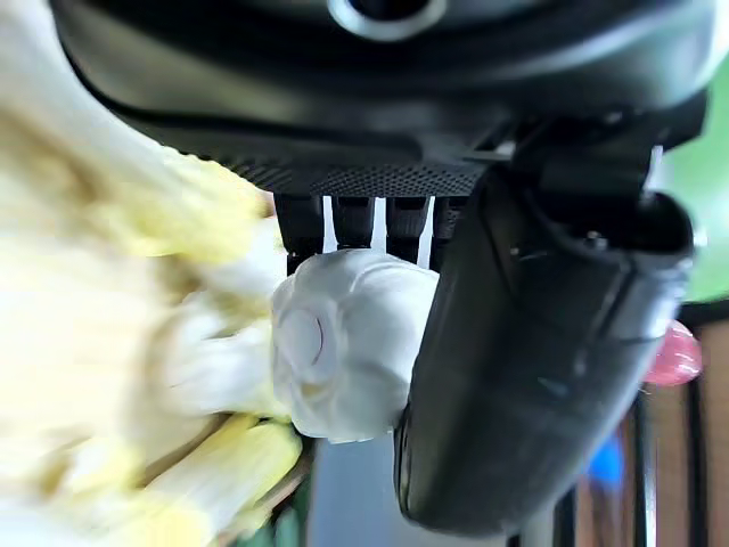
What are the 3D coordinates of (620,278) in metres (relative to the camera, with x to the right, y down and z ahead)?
(0.031, -0.001, 0.045)

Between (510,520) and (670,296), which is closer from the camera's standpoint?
(670,296)

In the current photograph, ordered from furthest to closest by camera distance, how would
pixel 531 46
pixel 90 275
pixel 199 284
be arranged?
pixel 199 284 → pixel 90 275 → pixel 531 46

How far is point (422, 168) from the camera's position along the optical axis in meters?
0.079

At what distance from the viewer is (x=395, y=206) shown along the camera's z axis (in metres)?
0.142

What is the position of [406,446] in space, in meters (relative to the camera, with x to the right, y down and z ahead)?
(0.005, 0.037, 0.081)

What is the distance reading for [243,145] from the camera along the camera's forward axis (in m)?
0.063

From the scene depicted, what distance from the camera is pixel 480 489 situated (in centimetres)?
6.8

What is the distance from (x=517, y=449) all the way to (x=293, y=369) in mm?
70

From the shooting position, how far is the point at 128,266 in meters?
0.245

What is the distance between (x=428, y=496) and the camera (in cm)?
7.4

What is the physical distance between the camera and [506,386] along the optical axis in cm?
5.5

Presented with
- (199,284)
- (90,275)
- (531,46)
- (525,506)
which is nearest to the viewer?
(531,46)

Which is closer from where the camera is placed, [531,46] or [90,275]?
[531,46]

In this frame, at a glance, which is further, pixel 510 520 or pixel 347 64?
pixel 510 520

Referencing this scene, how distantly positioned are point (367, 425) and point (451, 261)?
0.182ft

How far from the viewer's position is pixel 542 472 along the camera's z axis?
0.205 ft

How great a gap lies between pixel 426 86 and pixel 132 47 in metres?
0.040

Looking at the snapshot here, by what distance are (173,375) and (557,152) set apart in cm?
28.6

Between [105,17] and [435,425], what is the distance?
79mm

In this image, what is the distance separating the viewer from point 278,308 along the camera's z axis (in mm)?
117

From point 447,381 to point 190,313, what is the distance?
0.282m

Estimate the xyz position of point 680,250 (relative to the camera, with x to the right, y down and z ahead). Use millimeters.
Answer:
(41, -5, 48)
